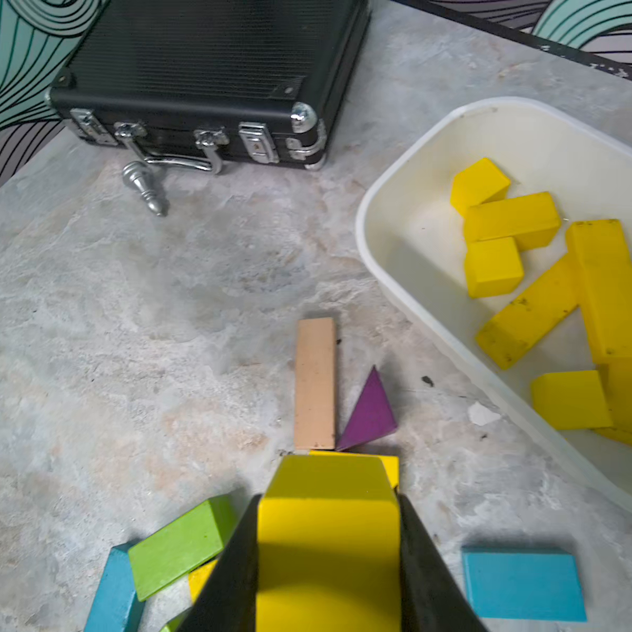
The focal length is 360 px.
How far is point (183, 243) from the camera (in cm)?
34.4
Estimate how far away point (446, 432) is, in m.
0.24
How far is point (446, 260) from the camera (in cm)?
28.4
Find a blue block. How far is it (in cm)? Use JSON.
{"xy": [520, 584], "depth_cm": 19.8}
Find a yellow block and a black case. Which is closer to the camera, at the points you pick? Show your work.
Yellow block: pixel (330, 505), depth ≈ 7.3 cm
Black case: pixel (196, 80), depth ≈ 32.6 cm
Depths: 7.3 < 32.6
Answer: yellow block
